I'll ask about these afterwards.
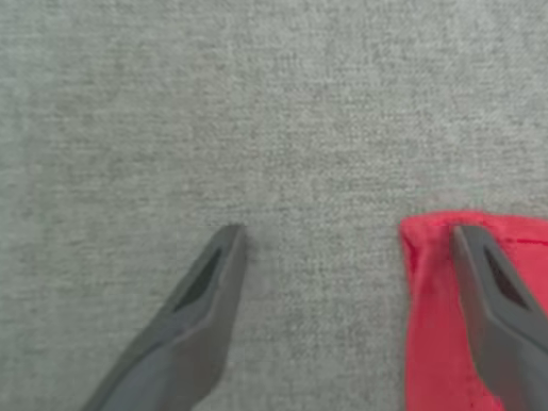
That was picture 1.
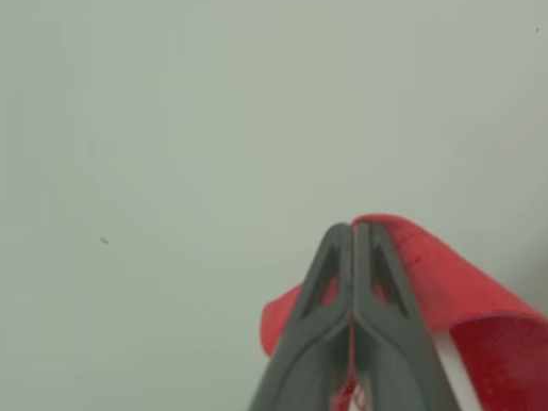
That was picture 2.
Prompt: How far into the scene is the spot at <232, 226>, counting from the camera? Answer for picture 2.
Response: 0.503 metres.

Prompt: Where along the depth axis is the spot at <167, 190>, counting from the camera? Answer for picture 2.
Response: 0.476 metres.

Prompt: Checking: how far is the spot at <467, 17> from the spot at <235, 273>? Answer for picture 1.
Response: 0.068 metres.

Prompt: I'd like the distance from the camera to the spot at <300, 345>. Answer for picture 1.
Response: 0.095 metres.

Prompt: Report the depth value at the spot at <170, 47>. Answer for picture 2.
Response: 0.460 metres.

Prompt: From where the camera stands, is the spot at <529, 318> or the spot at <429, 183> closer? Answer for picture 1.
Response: The spot at <529, 318>.

